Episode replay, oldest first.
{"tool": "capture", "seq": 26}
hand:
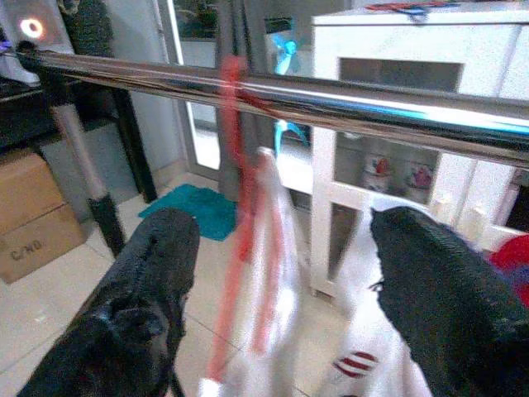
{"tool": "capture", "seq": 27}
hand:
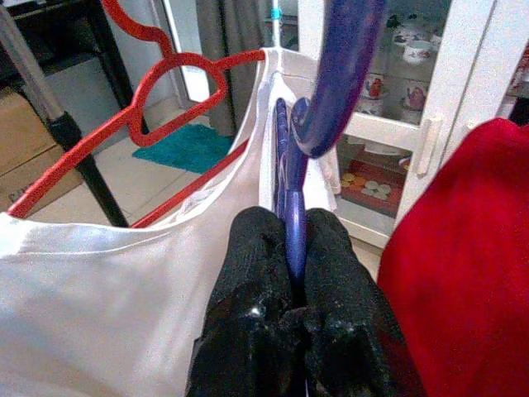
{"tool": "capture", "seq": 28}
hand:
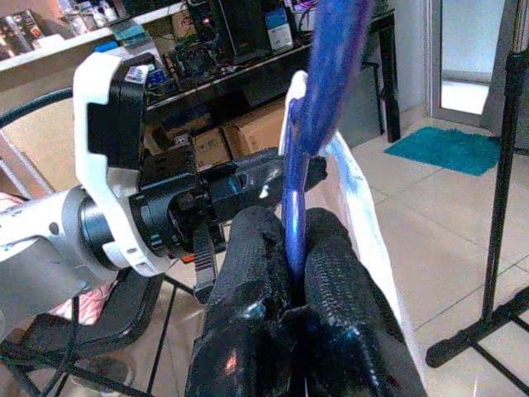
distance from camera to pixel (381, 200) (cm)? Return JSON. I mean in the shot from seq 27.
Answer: {"value_cm": 104.5}
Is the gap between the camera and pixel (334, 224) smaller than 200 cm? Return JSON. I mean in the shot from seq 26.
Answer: {"value": true}
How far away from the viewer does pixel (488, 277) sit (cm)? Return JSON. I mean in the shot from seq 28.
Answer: {"value_cm": 81.2}
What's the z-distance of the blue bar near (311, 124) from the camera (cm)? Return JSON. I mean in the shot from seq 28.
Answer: {"value_cm": 6.2}
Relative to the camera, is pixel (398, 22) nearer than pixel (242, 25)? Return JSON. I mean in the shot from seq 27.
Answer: {"value": true}
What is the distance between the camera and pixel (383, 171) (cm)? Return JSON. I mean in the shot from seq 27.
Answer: {"value_cm": 107.2}
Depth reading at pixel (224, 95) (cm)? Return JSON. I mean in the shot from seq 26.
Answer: {"value_cm": 15.6}
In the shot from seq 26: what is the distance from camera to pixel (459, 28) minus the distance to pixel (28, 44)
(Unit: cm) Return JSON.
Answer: {"value_cm": 22.5}
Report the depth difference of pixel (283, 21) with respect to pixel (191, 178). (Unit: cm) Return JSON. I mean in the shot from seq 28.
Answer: {"value_cm": 122.6}
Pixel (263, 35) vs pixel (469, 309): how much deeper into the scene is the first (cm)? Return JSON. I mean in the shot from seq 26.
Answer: {"value_cm": 103.6}
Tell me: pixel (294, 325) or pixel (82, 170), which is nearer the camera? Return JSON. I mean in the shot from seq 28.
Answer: {"value": "pixel (294, 325)"}
